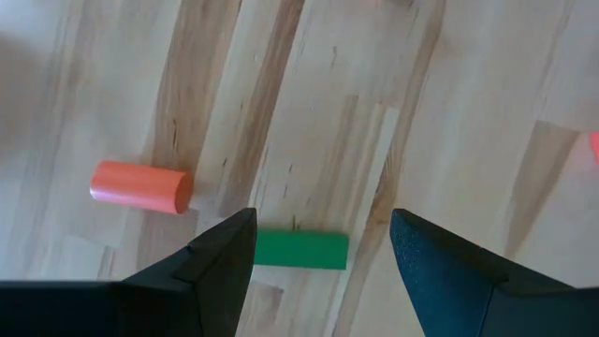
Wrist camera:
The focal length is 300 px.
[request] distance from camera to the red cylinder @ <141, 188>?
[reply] 205mm
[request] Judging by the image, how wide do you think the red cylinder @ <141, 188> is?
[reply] 29mm
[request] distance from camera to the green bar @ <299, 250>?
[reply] 214mm
